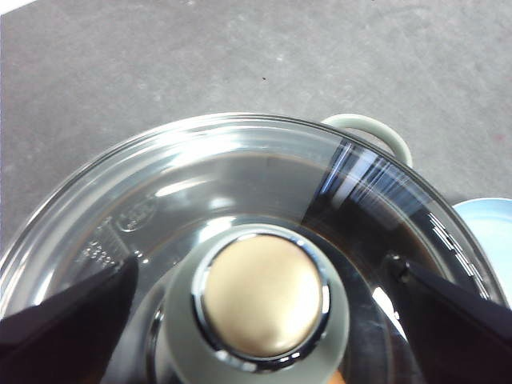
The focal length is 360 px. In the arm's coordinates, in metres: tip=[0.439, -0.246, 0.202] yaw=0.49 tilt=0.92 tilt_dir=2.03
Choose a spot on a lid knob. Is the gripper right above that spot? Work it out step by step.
Lid knob: at (262, 295)
Going straight down, the gripper lands at: (261, 265)
Offset right in the picture ≈ 0.000 m
Offset up in the picture ≈ -0.013 m
Picture right, in the arm's axes = (cos(yaw), sin(yaw)) = (cos(0.49), sin(0.49)) = (0.882, 0.471)
Picture up, in the arm's axes = (-sin(yaw), cos(yaw)) = (-0.471, 0.882)
Move = offset right × picture right + offset up × picture up = 0.000 × (0.882, 0.471) + (-0.013) × (-0.471, 0.882) = (0.006, -0.011) m
Goal = tip + move = (0.439, -0.246) + (0.006, -0.011) = (0.445, -0.257) m
Length of the move = √(0.006² + (-0.011)²) = 0.013 m
Lined up (within 0.02 m)? 0.013 < 0.02, so yes
